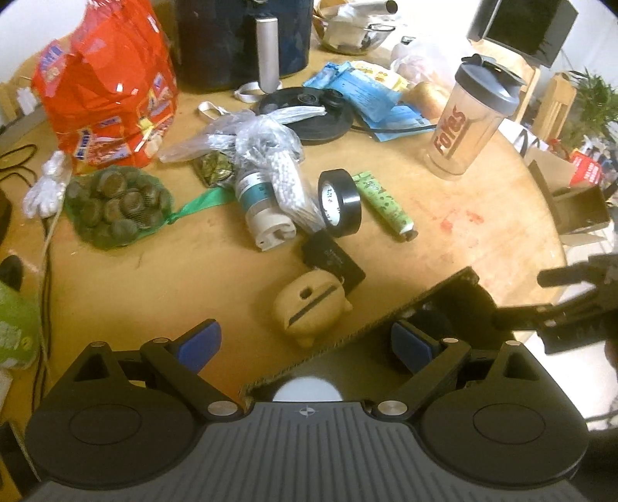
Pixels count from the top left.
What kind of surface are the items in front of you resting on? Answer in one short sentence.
They are on a cluttered, light wood-coloured table with a rounded edge.
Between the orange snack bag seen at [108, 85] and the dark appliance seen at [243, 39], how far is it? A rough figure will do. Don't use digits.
Ten inches
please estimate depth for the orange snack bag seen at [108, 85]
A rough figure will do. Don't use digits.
Eight inches
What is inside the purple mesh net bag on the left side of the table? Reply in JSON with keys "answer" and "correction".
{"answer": "small round brownish items", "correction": "the mesh net bag is green, not purple"}
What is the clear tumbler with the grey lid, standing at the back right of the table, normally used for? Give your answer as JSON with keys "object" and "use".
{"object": "clear tumbler with a grey lid", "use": "holding and drinking beverages"}
